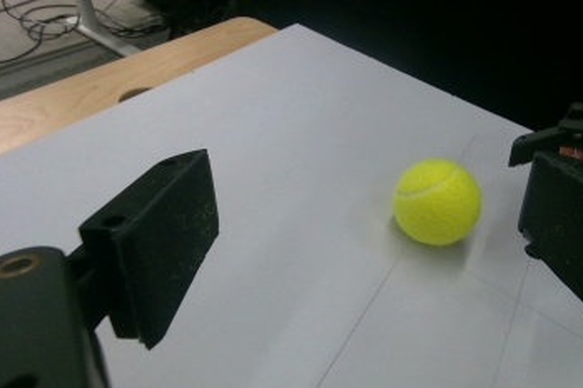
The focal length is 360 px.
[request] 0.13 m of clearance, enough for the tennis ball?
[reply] yes
